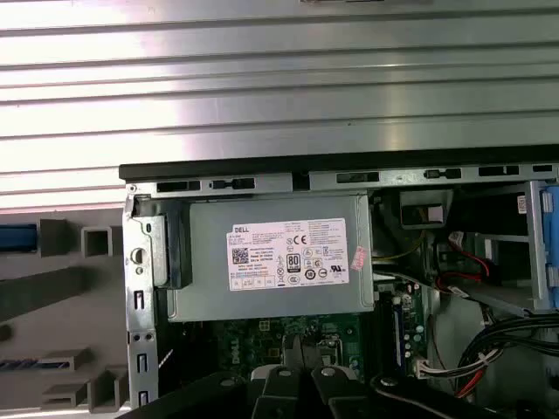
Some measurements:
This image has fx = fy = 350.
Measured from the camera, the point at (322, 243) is 224 mm away.
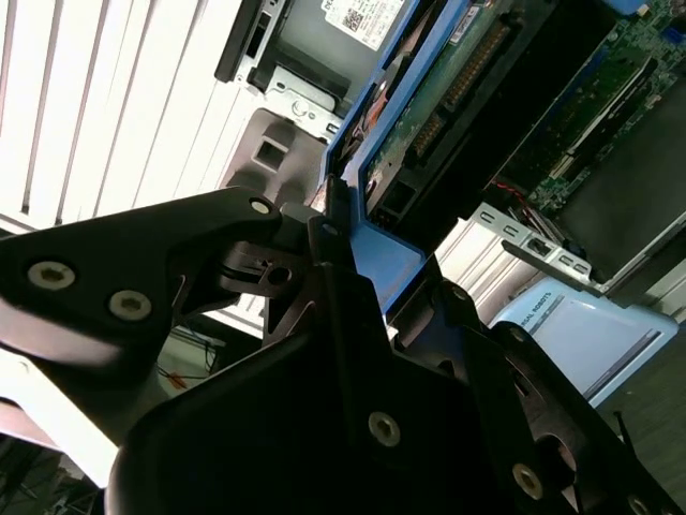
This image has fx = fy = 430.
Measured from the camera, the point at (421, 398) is 81 mm away.
